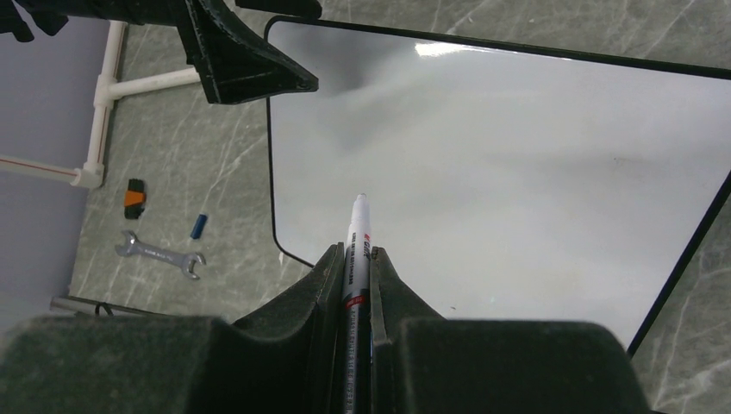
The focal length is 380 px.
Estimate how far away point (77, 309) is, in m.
0.709
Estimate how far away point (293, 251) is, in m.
0.508
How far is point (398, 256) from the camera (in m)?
0.415
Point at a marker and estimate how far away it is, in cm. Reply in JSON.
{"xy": [353, 336], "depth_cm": 10.0}
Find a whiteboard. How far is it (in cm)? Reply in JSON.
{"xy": [536, 164], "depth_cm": 29.7}
